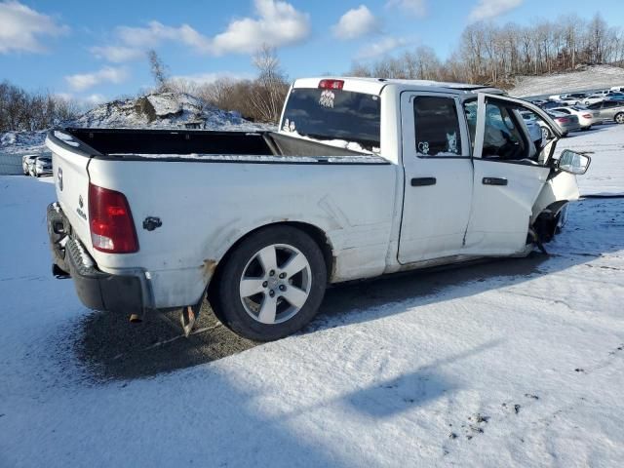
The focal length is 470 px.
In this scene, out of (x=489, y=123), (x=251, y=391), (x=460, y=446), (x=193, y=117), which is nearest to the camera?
(x=460, y=446)

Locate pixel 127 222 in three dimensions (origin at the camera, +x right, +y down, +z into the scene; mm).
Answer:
(-1039, -63, 2664)

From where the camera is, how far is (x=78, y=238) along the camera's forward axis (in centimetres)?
323

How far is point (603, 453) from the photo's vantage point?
2.13m

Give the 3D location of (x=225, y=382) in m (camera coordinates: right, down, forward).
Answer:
(-0.51, 0.88, 2.80)

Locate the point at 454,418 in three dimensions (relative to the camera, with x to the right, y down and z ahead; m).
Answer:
(0.73, 0.94, 2.41)

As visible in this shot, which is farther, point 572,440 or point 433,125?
point 433,125

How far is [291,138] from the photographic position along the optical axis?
186 inches

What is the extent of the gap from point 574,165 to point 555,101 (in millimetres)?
40595

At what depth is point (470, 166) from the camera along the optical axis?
409 centimetres

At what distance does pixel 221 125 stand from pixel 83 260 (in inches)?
1569

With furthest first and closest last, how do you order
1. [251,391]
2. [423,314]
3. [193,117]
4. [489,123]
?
[193,117]
[489,123]
[423,314]
[251,391]

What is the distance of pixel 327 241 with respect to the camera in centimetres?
341

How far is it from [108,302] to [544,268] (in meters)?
4.03

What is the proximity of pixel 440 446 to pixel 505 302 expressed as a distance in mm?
1966

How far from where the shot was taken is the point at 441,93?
4.01 meters

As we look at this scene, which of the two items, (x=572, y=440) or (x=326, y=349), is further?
(x=326, y=349)

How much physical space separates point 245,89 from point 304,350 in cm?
5996

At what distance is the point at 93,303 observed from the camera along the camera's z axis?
2.80 metres

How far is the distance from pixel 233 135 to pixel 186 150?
0.52 m

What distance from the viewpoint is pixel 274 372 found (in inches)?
114

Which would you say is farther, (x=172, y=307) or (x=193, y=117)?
(x=193, y=117)

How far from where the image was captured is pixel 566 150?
4789 millimetres
